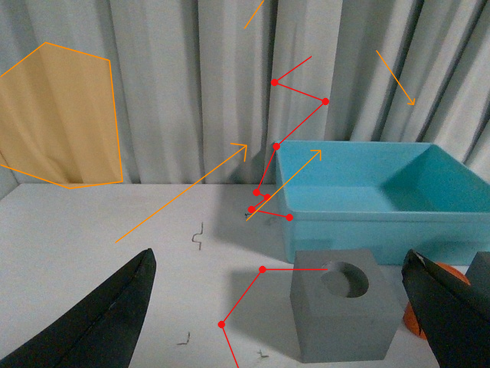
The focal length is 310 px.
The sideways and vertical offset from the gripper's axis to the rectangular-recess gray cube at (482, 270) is 27.6 cm right and 19.6 cm down.
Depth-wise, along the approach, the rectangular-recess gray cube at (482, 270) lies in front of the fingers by 18.7 cm.
